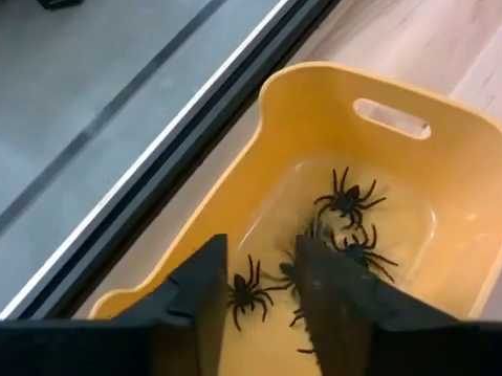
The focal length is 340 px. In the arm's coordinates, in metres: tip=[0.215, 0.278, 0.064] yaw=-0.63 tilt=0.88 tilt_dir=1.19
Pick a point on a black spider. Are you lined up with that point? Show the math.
Black spider: at (245, 293)
Spot straight below the gripper: (290, 289)
Error right in the image: about -0.022 m
Error up in the image: about -0.001 m
Image right, in the arm's axes = (cos(yaw), sin(yaw)) = (cos(-0.63), sin(-0.63)) = (0.808, -0.589)
Image up, in the arm's axes = (-sin(yaw), cos(yaw)) = (0.589, 0.808)
Move = error right * image right + error up * image up = -0.022 * (0.808, -0.589) + (-0.001) * (0.589, 0.808) = (-0.018, 0.012) m
Goal = tip + move = (0.215, 0.278) + (-0.018, 0.012) = (0.197, 0.290) m
Distance to move = sqrt((-0.018)^2 + 0.012^2) = 0.022 m
Lined up (within 0.02 m)? 0.022 >= 0.02, so no
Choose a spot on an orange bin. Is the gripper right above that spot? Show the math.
Orange bin: at (453, 173)
Spot straight below the gripper: (290, 289)
Error right in the image: about 0.073 m
Error up in the image: about 0.036 m
Image right, in the arm's axes = (cos(yaw), sin(yaw)) = (cos(-0.63), sin(-0.63)) = (0.808, -0.589)
Image up, in the arm's axes = (-sin(yaw), cos(yaw)) = (0.589, 0.808)
Move = error right * image right + error up * image up = 0.073 * (0.808, -0.589) + 0.036 * (0.589, 0.808) = (0.080, -0.014) m
Goal = tip + move = (0.215, 0.278) + (0.080, -0.014) = (0.295, 0.264) m
Distance to move = sqrt(0.080^2 + (-0.014)^2) = 0.081 m
Lined up (within 0.02 m)? 0.081 >= 0.02, so no
